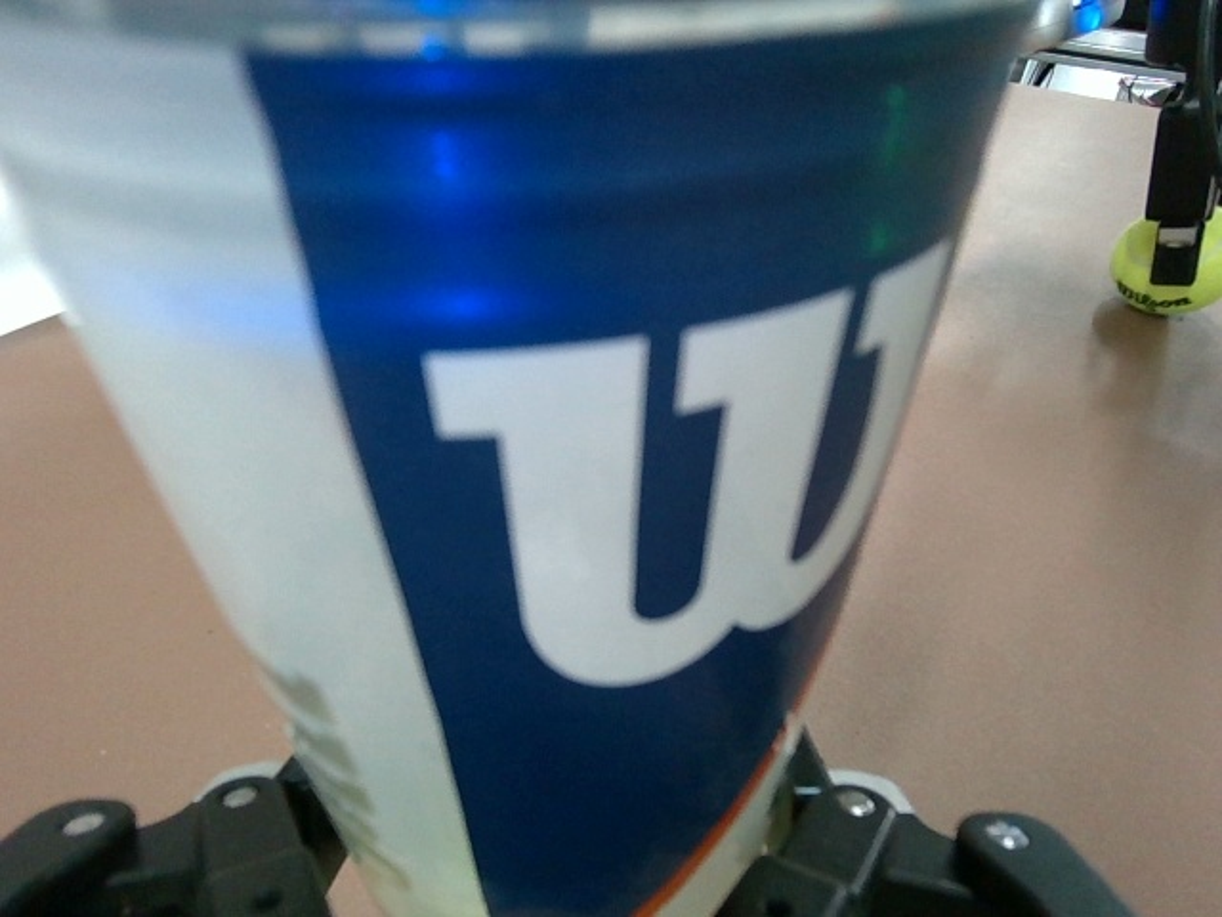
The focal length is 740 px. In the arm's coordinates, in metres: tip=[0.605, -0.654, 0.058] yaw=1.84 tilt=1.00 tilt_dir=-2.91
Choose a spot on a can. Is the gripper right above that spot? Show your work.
Can: at (506, 323)
Where the gripper would land: (568, 861)
Error right in the image ≈ -0.005 m
Error up in the image ≈ -0.037 m (measured in the arm's xy plane; from this camera angle, the point appears above the landing spot)
Image right, in the arm's axes = (cos(yaw), sin(yaw)) = (cos(1.84), sin(1.84)) = (-0.266, 0.964)
Image up, in the arm's axes = (-sin(yaw), cos(yaw)) = (-0.964, -0.266)
Move = error right · image right + error up · image up = -0.005 · (-0.266, 0.964) + (-0.037) · (-0.964, -0.266) = (0.037, 0.005) m
Target = tip + move = (0.605, -0.654) + (0.037, 0.005) = (0.642, -0.649) m
Distance to move = √(0.037² + 0.005²) = 0.037 m
Lined up (within 0.02 m)? 0.037 ≥ 0.02, so no
